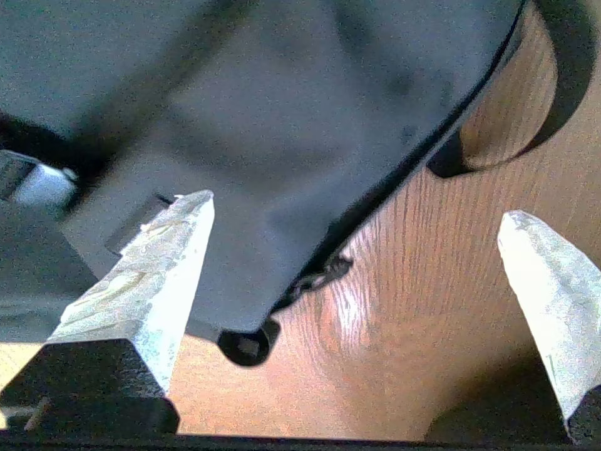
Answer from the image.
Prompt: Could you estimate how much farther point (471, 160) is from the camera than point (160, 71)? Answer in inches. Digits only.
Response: 2.0

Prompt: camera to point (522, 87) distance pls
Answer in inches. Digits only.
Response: 9.9

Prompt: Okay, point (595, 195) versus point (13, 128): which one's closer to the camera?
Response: point (13, 128)

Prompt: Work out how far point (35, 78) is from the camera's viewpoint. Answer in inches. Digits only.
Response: 9.0

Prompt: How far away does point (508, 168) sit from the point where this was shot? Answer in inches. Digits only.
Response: 11.2

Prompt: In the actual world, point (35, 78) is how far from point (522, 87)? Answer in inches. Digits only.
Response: 11.3

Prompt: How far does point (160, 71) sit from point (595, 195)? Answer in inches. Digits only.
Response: 12.9

